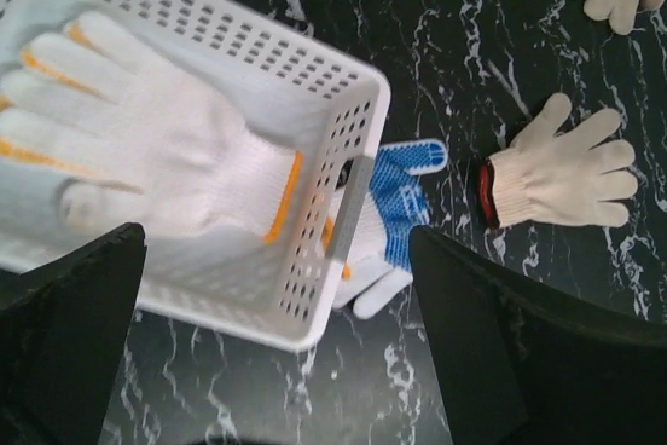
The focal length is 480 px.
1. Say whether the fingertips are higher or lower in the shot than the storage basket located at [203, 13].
lower
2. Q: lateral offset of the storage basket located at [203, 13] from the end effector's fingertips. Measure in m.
left by 0.056 m
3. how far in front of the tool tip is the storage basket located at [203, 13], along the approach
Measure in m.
0.228 m
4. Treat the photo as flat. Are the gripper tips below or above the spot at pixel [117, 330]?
above
